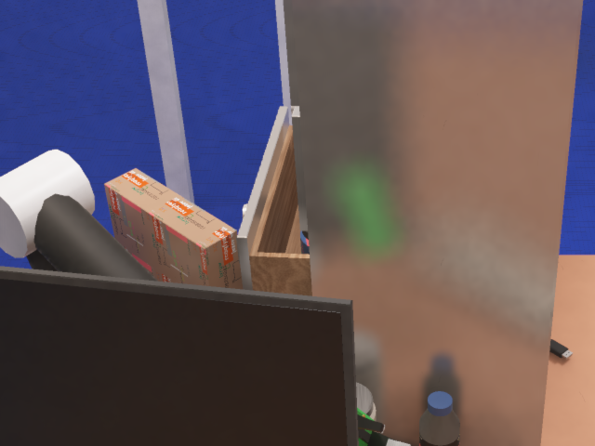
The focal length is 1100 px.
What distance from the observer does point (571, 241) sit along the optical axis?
3.27 metres

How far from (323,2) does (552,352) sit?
2.357ft

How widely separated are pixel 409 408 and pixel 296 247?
0.28 meters

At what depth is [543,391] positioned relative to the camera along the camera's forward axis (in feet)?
4.45

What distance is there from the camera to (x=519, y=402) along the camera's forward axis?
1.37m

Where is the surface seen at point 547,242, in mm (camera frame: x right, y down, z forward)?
(277, 22, 1221)

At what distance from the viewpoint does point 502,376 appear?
1347mm

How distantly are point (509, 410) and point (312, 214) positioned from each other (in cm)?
37.3

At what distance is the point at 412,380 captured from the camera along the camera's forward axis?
137.3cm

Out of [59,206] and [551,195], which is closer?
[551,195]

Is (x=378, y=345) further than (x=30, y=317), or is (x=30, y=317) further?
(x=378, y=345)

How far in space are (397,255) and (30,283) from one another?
44.7cm

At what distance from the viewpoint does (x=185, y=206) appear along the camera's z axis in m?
1.41

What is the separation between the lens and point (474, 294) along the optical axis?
4.194 ft

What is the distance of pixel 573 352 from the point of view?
158.0 centimetres

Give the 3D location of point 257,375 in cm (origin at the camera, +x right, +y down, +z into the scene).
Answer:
(-3.6, 13.9, 99.7)

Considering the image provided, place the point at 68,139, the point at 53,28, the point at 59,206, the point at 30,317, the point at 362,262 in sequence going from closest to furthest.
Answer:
the point at 30,317 < the point at 362,262 < the point at 59,206 < the point at 68,139 < the point at 53,28
